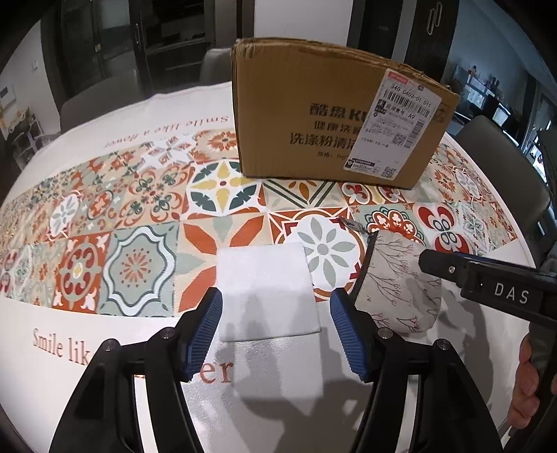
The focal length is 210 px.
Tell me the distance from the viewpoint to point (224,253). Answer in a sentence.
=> It's about 18.6 centimeters away.
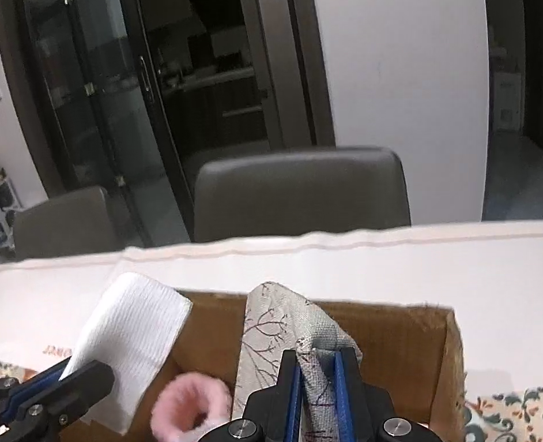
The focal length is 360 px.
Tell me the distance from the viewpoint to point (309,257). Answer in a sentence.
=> It's about 50.2 centimeters away.
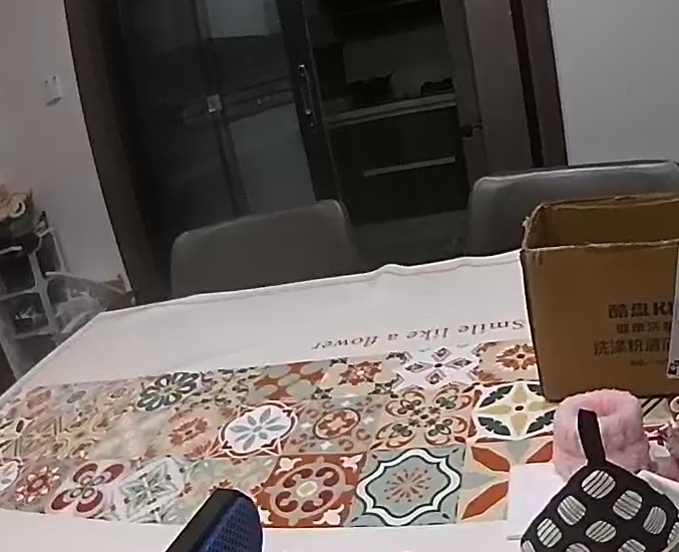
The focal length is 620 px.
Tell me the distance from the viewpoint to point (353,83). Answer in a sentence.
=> It's about 397.4 centimeters away.
